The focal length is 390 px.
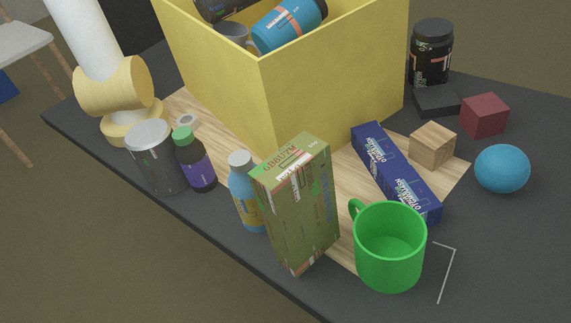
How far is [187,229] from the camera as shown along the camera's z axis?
1.385 metres

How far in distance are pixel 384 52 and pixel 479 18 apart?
1821 millimetres

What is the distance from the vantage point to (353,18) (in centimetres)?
51.6

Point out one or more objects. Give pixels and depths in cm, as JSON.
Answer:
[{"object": "box", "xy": [435, 101], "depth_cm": 66.0}, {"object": "jar", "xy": [430, 52], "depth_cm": 65.9}, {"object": "nut", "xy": [188, 121], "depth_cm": 76.5}, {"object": "cube", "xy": [483, 116], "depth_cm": 57.9}]

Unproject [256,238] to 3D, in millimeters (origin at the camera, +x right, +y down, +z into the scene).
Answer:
(-41, 109, 550)

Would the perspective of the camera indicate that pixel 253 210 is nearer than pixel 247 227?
Yes

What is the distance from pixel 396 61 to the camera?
24.30 inches

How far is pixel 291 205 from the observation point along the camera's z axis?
41.0 centimetres

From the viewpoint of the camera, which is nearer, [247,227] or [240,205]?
[240,205]

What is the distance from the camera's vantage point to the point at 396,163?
554 millimetres

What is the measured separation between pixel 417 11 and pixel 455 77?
1714 mm

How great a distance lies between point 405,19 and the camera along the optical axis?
1.893 ft

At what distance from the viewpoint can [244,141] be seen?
693mm

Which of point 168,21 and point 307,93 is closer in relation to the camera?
point 307,93

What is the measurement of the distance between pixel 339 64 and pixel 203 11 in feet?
0.988

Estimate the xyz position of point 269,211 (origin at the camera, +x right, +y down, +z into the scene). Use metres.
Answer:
(-0.017, 0.054, 0.416)

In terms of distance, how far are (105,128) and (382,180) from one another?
0.526 meters

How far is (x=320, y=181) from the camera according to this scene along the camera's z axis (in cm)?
42.7
